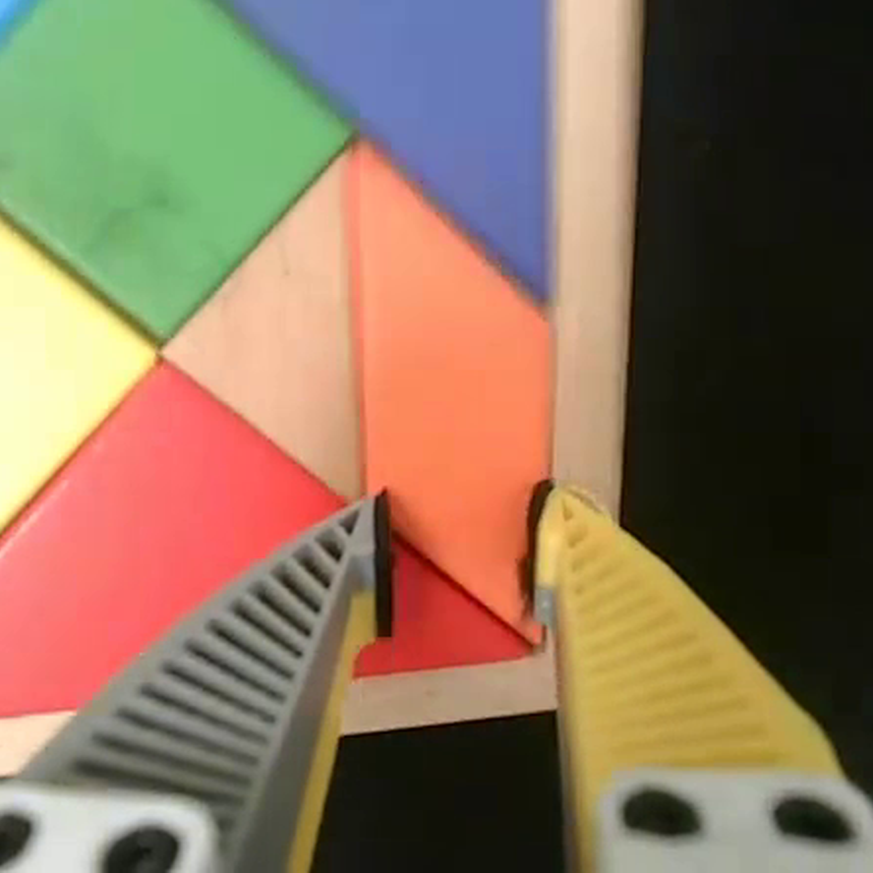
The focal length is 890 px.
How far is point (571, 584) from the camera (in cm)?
10.7
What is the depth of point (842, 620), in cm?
14.9
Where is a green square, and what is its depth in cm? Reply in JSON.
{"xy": [130, 136], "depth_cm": 10.8}
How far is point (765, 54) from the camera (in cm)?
12.2
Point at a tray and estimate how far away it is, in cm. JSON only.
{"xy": [596, 166], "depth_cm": 11.8}
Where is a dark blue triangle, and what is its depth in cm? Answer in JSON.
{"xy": [417, 48], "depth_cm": 11.0}
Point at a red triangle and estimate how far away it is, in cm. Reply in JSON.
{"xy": [122, 549], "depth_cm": 12.2}
